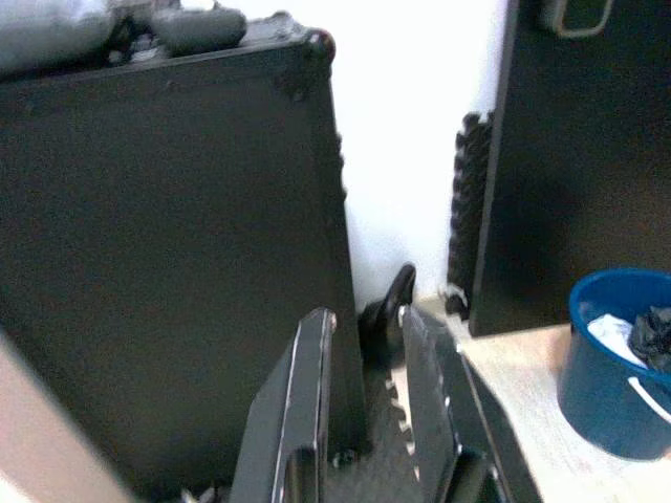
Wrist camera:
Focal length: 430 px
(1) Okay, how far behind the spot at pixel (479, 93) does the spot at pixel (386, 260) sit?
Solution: The spot at pixel (386, 260) is farther from the camera than the spot at pixel (479, 93) by 19.6 cm.
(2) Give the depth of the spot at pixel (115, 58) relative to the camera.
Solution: The camera's distance to the spot at pixel (115, 58) comes out to 39.5 cm.
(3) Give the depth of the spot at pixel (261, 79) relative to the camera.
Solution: The range from the camera to the spot at pixel (261, 79) is 39.6 cm.
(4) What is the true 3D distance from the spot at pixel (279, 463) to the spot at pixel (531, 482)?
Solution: The distance separating the spot at pixel (279, 463) and the spot at pixel (531, 482) is roughly 4.9 cm.
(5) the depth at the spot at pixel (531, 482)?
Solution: As far as I can tell, the spot at pixel (531, 482) is 8.1 cm from the camera.
